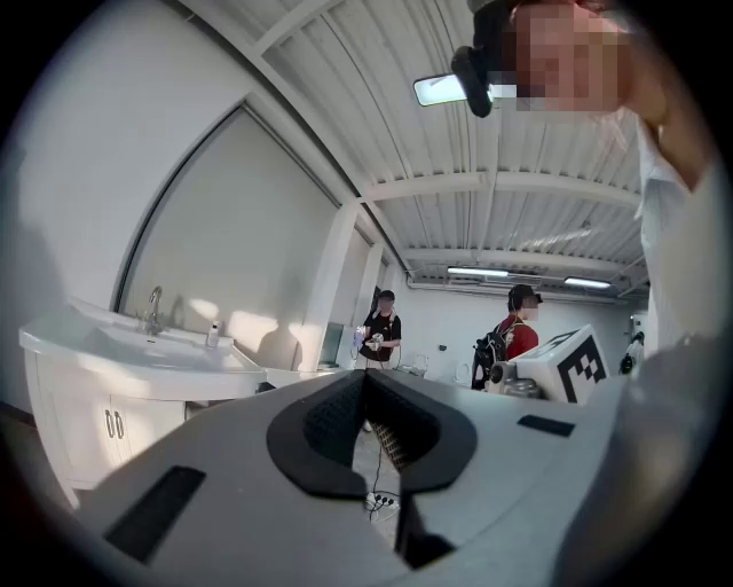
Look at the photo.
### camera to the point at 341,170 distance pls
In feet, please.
~5.5 feet

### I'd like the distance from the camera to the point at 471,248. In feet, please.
~8.8 feet

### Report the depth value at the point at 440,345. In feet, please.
~11.8 feet

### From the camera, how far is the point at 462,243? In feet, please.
~8.6 feet

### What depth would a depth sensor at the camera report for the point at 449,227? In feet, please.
~7.7 feet

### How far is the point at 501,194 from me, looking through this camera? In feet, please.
~4.9 feet

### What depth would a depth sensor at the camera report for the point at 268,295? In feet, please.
~4.3 feet

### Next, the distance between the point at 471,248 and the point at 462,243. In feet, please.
~0.7 feet

